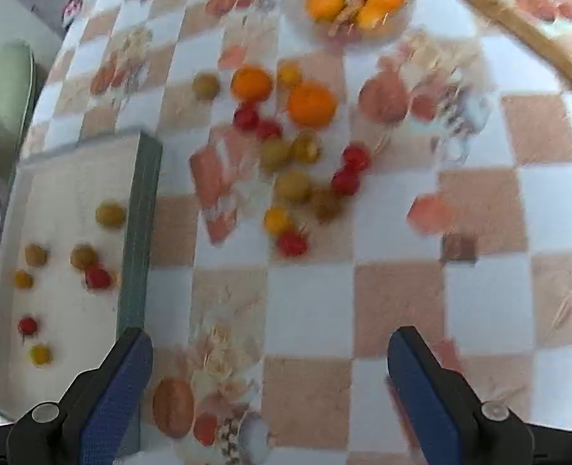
Do you have the tray in sight? Return a boolean.
True
camera to the tray-side cherry tomato seen at column 292, row 244 distance pls
Use inches. Roughly is fine.
11 inches.
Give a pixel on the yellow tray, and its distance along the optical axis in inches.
I can't answer that: there isn't a yellow tray in the photo.
